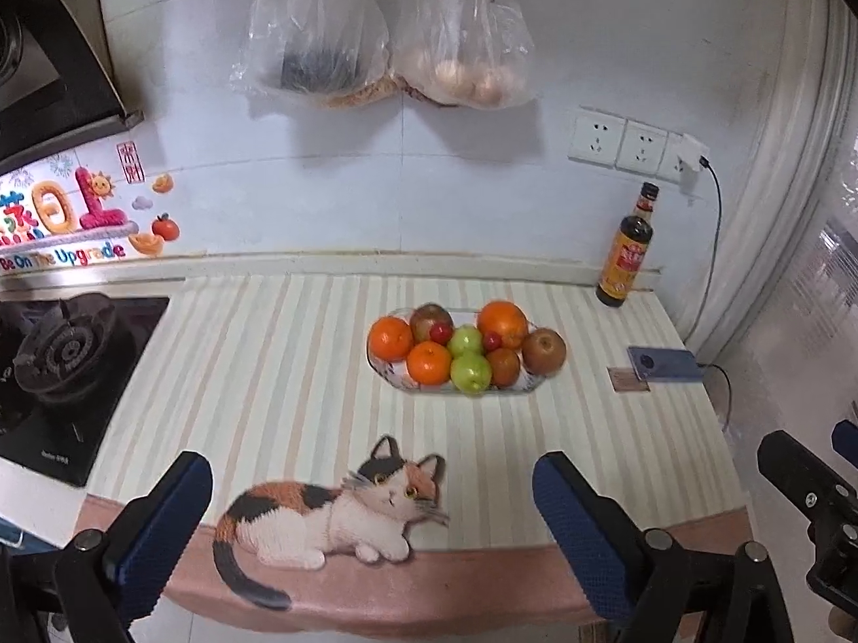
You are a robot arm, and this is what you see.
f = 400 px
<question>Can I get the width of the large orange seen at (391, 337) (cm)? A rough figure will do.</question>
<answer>6</answer>
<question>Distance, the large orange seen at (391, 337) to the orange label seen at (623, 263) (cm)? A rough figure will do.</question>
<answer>44</answer>
